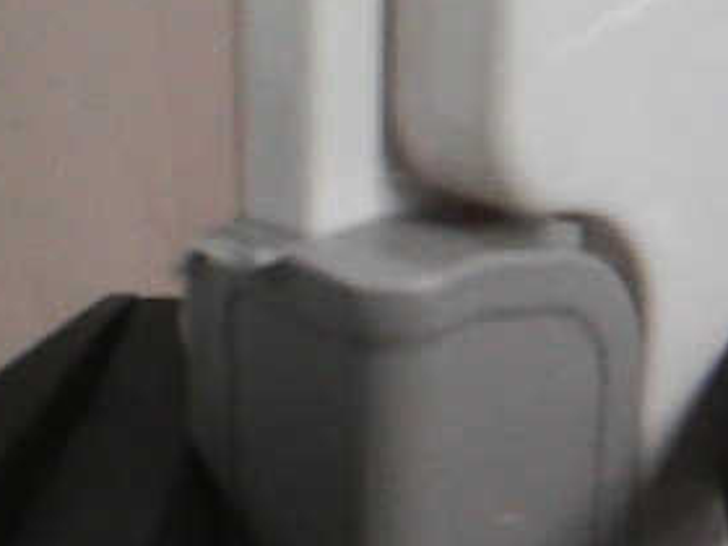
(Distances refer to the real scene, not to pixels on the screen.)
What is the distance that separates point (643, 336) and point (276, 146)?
34 mm

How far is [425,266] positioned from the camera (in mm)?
84

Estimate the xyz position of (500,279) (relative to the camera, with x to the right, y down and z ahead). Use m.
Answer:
(0.009, 0.000, 0.087)

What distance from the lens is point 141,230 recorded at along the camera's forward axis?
112 millimetres

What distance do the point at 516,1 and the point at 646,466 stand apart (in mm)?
43

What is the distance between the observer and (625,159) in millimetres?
94

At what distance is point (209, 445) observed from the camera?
0.10 metres

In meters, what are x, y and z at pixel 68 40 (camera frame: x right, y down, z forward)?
(-0.025, -0.020, 0.110)

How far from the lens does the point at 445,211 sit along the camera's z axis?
93mm

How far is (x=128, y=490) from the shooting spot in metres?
0.09

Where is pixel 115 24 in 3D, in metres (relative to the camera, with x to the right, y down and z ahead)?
(-0.020, -0.020, 0.102)

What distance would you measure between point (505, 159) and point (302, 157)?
0.55 inches

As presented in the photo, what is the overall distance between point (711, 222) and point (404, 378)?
0.03 meters

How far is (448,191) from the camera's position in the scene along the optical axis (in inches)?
3.61

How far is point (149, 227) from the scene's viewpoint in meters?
0.11

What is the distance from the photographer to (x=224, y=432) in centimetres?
9.5

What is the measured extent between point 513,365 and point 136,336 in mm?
31

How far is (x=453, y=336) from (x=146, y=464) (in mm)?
23
